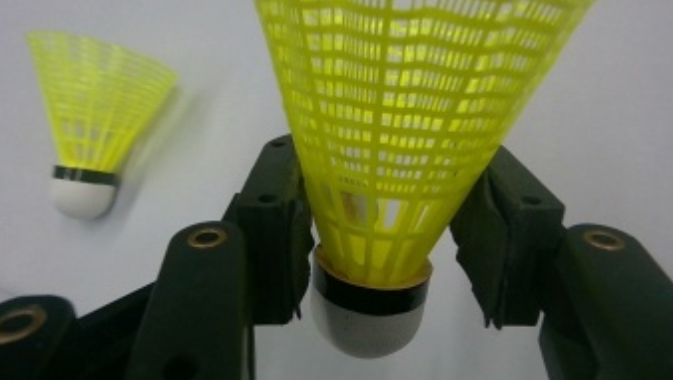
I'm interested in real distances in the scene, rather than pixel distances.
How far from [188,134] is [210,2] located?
0.290 ft

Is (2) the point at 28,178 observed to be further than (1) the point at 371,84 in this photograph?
Yes

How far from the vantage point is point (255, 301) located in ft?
0.265

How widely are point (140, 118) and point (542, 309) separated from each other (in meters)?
0.200

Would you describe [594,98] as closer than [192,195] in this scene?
Yes

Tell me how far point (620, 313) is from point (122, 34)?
0.290 meters

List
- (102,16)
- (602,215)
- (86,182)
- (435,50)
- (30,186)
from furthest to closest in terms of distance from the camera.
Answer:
(102,16) → (30,186) → (86,182) → (602,215) → (435,50)

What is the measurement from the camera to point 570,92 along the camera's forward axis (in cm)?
19.1

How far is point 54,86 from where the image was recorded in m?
0.195

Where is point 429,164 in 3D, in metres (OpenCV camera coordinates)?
(0.016, -0.005, 0.076)

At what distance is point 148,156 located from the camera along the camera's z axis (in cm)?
22.9

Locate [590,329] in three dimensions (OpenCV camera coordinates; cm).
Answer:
(3.7, 2.0, 6.2)

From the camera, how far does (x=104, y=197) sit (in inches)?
8.38

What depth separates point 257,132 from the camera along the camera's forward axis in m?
0.220

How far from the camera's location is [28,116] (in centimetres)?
25.8

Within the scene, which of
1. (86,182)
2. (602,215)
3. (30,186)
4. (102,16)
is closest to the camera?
(602,215)

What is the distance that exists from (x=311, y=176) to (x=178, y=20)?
22.0 centimetres

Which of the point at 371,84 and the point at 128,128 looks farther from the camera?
the point at 128,128

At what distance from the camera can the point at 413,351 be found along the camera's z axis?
6.66 inches

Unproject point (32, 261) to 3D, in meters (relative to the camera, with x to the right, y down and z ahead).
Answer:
(-0.152, 0.036, 0.221)

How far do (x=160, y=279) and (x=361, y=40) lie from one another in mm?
48

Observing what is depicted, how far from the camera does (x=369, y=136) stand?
0.242 ft

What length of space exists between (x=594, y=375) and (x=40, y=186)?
0.869ft
